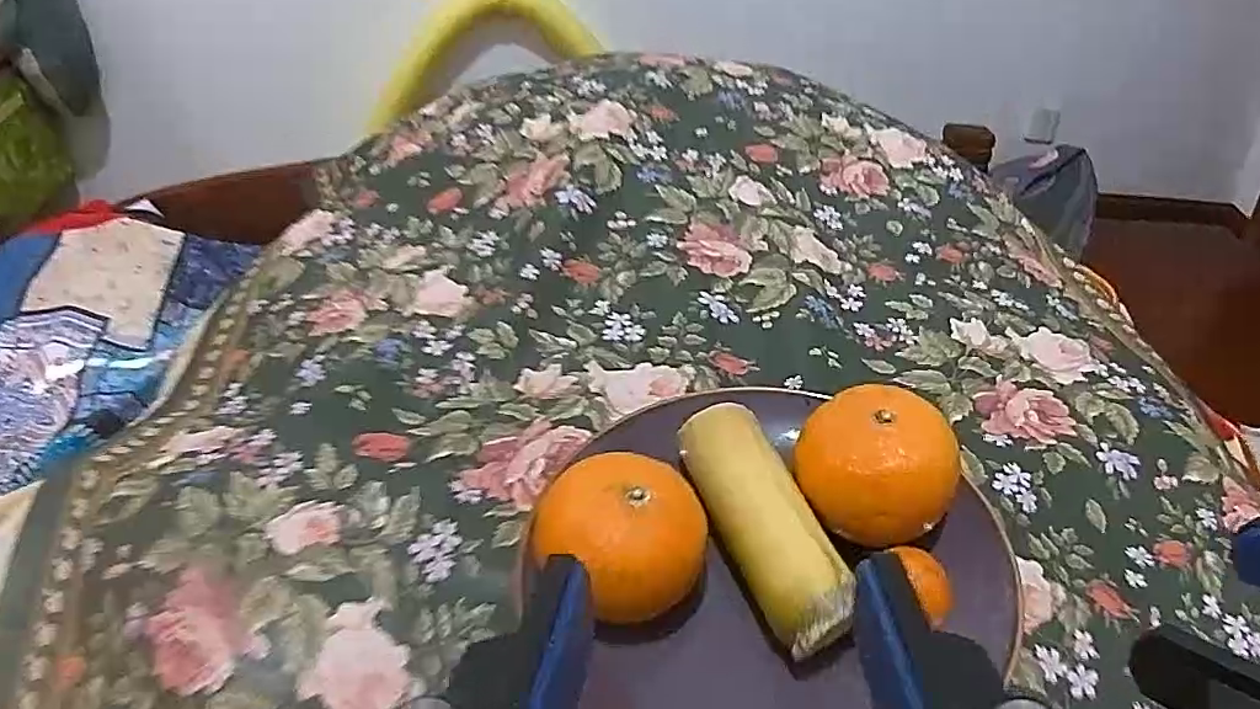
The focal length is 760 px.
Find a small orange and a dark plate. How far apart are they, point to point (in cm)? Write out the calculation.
Small orange: pixel (626, 513), depth ~ 25.6 cm
Dark plate: pixel (674, 686), depth ~ 25.6 cm
Offset in the image plane ~ 6.6 cm
Depth offset = 25.6 - 25.6 = 0.0 cm
Distance = sqrt(offset in the image plane**2 + depth offset**2) = sqrt(6.6**2 + 0.0**2) = 6.6 cm
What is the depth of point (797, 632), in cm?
25.1
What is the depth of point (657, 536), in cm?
25.6
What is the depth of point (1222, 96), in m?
1.707
